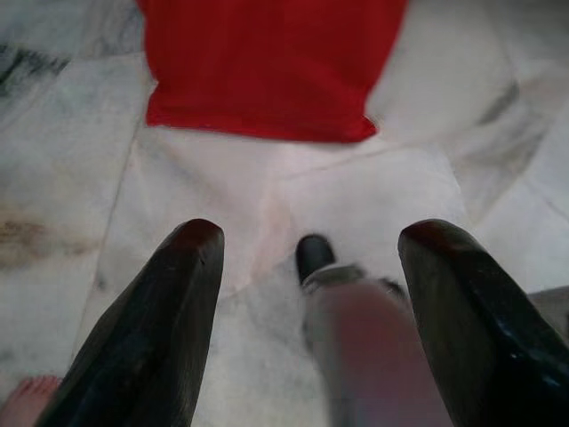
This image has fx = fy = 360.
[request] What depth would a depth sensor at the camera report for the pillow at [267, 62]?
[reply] 17.3 inches.
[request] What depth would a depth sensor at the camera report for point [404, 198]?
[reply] 24.0 inches.
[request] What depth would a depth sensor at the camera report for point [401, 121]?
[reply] 24.1 inches.
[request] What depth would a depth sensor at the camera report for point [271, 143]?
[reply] 24.1 inches.
